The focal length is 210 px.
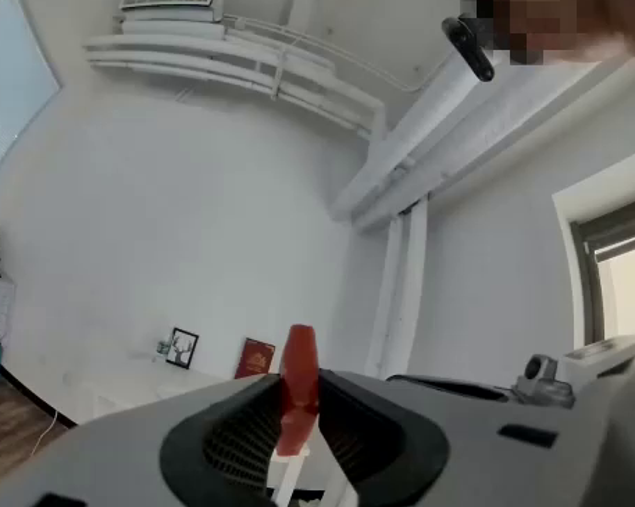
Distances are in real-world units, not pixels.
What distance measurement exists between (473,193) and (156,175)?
2.00 metres

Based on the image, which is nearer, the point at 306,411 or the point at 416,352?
the point at 306,411

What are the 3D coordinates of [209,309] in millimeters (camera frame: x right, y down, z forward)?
(-620, 320, 1079)

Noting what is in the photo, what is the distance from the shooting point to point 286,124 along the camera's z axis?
5.438ft

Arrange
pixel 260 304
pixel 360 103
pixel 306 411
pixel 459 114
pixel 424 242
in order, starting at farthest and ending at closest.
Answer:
pixel 360 103
pixel 260 304
pixel 424 242
pixel 459 114
pixel 306 411

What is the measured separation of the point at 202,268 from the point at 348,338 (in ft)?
3.34

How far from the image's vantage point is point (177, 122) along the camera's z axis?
4.378 feet

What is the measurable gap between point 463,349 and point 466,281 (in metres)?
0.33

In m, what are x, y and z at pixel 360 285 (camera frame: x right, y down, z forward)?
(0.301, 0.220, 1.437)

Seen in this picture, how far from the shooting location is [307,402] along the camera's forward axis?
0.09 meters

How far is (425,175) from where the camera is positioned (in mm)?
936

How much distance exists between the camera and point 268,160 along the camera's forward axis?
58.60 inches

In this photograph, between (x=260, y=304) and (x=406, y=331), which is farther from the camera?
(x=260, y=304)

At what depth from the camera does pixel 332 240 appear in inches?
57.71

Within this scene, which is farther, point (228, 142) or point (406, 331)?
point (228, 142)

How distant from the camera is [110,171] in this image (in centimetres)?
104.9

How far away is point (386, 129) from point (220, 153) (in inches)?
45.94

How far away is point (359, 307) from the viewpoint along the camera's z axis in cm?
138.7

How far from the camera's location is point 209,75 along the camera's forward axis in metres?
1.25

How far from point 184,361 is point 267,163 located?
1.44 meters

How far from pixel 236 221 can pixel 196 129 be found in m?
0.90

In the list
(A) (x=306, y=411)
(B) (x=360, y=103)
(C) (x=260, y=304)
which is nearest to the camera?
(A) (x=306, y=411)

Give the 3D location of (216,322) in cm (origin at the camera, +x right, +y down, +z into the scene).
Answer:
(-57.6, 39.9, 107.0)
